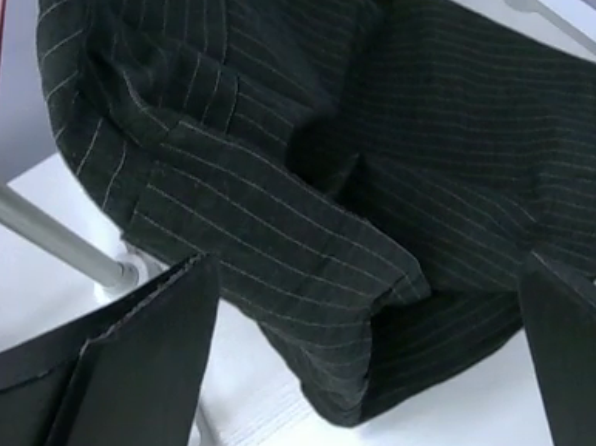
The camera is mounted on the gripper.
What depth would a depth sensor at the camera report for the spot at (x=275, y=127)?
(A) 18.5 centimetres
(B) 11.5 centimetres
(C) 48.2 centimetres
(D) 29.9 centimetres
Answer:
D
Judging by depth only, is the spot at (x=51, y=361) nearer to the viewer than the spot at (x=493, y=111)?
(A) Yes
(B) No
Answer:
A
please estimate depth for the spot at (x=39, y=190)
(A) 19.3 centimetres
(B) 70.5 centimetres
(C) 36.8 centimetres
Answer:
B
So how far away from us is the spot at (x=145, y=380) in this picture?
(A) 5.6 centimetres
(B) 10.8 centimetres
(C) 20.8 centimetres
(D) 40.0 centimetres
Answer:
B
What's the z-distance of the spot at (x=397, y=394) from the camera?
(A) 49.8 centimetres
(B) 27.7 centimetres
Answer:
A
Work out how far the spot at (x=39, y=190) is from the spot at (x=275, y=127).
(A) 49.0 centimetres
(B) 199.8 centimetres
(C) 98.9 centimetres
Answer:
A
Find the distance between the spot at (x=493, y=111) and the spot at (x=397, y=394).
(A) 11.6 centimetres
(B) 26.1 centimetres
(C) 17.4 centimetres
Answer:
B
how far the spot at (x=51, y=361) from the spot at (x=145, y=380)
(A) 0.3 centimetres
(B) 0.6 centimetres
(C) 2.8 centimetres
(D) 1.3 centimetres
Answer:
C
